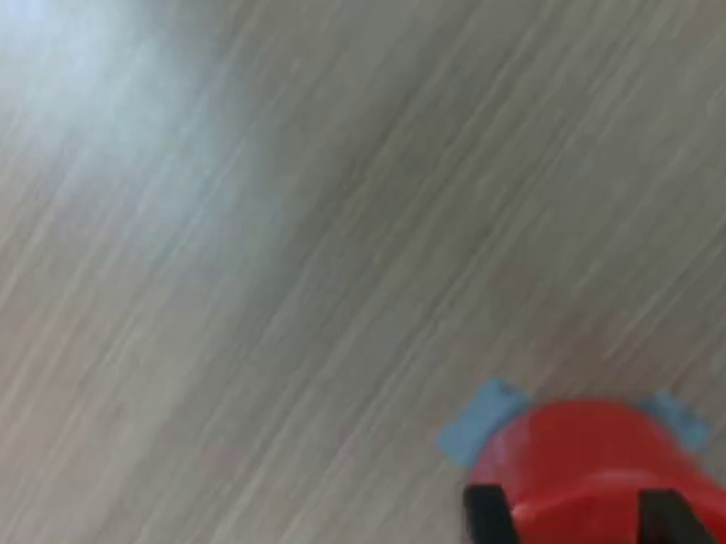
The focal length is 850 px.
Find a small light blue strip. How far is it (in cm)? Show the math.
Pixel: (499, 402)
Edges: (449, 455), (513, 388)
Span in the image = √((513 - 449)² + (455 - 388)²) = 93 px
Physical span ≈ 3.3 cm
Distance = focal length × physical span / span in the image = 850 × 3.3 / 93 = 30.2 cm
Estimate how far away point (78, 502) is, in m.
0.303
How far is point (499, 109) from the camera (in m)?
0.269
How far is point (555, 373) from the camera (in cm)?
28.5
